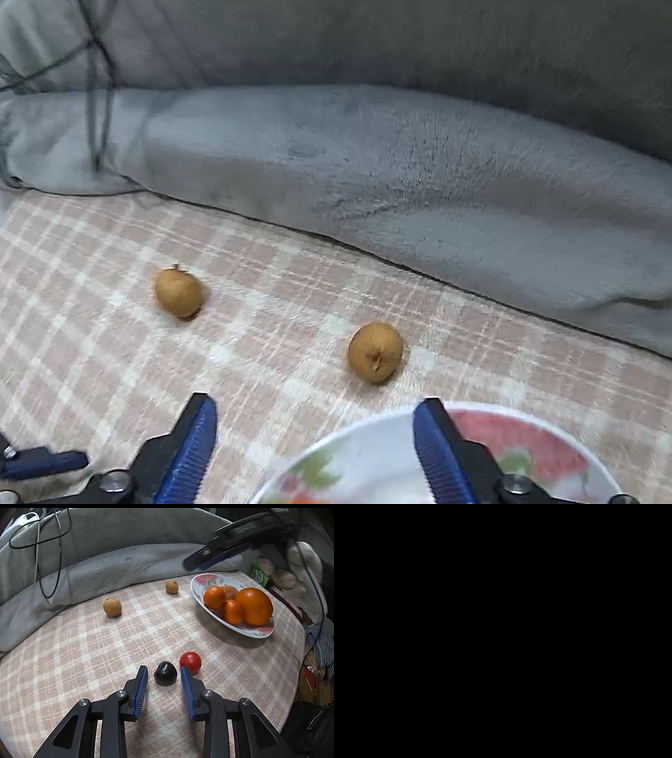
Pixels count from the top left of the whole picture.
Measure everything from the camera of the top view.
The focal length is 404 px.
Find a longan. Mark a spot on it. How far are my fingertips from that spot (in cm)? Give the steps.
Where the fingertips would meet: pixel (313, 412), depth ≈ 12.9 cm
Longan: pixel (374, 353), depth ≈ 17.6 cm
Forward = object depth − fingertip depth = 17.6 − 12.9 = 4.7 cm
Right of the fingertips ≈ 2.7 cm
Down from the fingertips ≈ -1.4 cm
Distance = √(forward² + right² + down²) = √(4.7² + 2.7² + (-1.4)²) = 5.6 cm
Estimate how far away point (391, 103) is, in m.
0.17
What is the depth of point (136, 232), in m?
0.28
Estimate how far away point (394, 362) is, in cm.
17.9
